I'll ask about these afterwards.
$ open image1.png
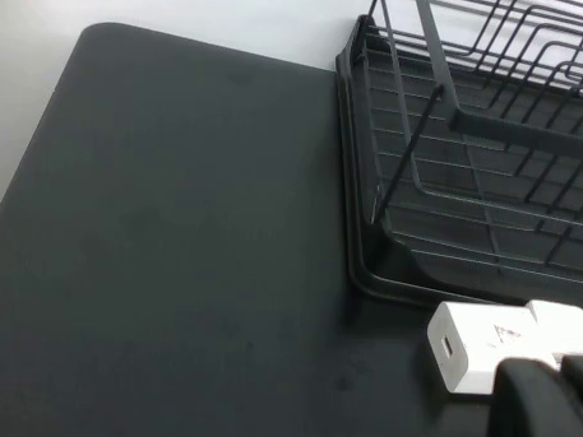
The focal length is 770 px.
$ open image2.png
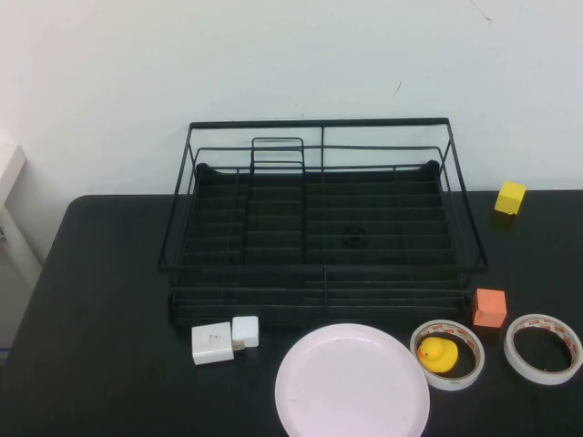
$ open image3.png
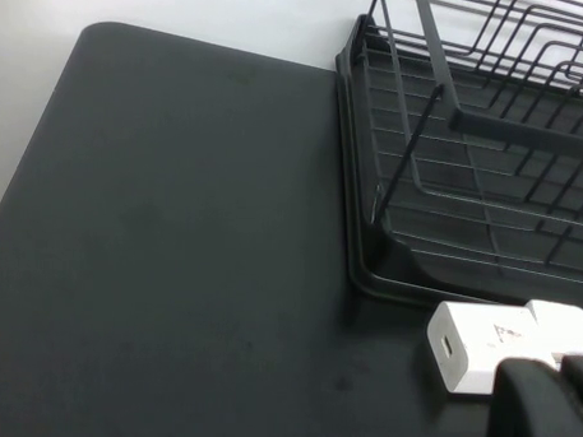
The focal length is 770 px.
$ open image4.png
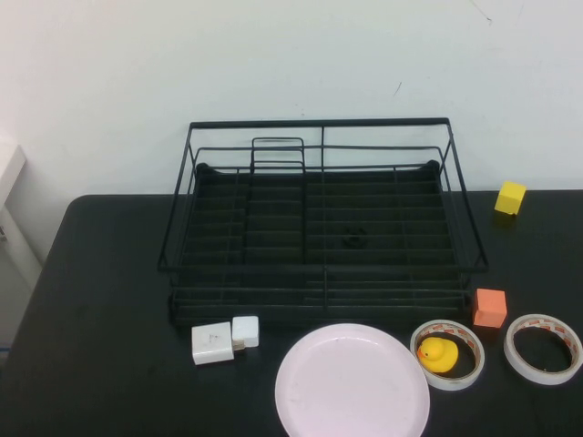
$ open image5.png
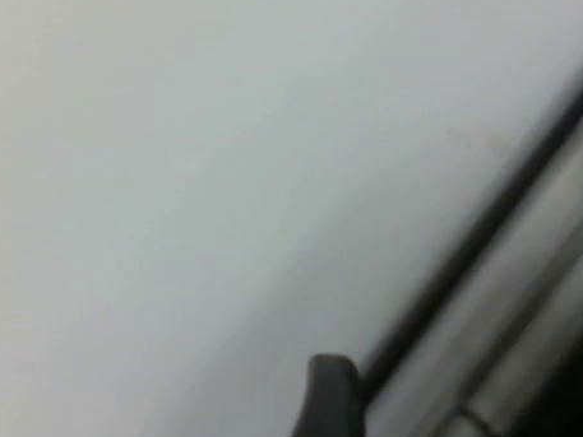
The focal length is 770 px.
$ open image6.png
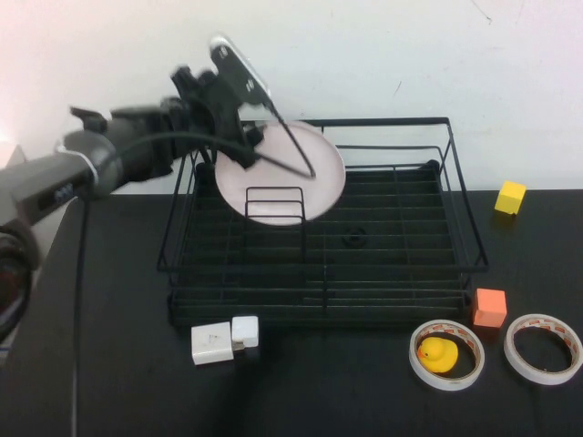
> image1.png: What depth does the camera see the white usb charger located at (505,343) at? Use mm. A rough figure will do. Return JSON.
{"result_mm": 447}
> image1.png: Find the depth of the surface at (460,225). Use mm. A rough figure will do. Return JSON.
{"result_mm": 556}
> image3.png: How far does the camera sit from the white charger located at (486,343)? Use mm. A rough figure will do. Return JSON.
{"result_mm": 443}
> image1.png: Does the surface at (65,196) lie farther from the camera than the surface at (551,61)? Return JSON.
{"result": false}
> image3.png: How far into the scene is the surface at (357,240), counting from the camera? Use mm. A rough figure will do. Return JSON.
{"result_mm": 515}
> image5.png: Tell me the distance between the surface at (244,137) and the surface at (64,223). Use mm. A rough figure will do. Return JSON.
{"result_mm": 52}
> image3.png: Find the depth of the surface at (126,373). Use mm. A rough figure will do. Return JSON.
{"result_mm": 394}
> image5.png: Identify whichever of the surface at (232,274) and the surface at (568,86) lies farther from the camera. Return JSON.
{"result": "surface at (568,86)"}
